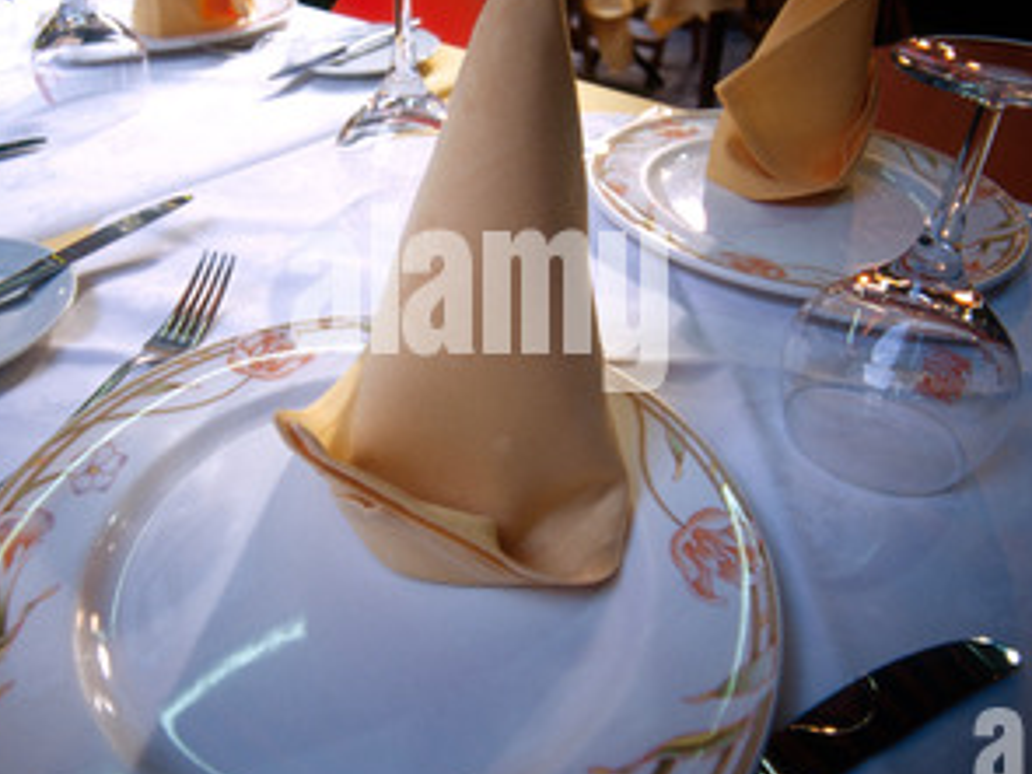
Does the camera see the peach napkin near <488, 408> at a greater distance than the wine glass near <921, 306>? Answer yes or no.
no
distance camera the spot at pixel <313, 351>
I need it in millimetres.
334 millimeters
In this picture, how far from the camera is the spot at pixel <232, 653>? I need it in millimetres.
235 millimeters
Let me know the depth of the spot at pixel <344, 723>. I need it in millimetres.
222 millimeters
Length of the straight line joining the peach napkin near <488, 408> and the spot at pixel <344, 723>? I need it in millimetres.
91 millimeters
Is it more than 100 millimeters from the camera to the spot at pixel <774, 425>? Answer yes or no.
yes
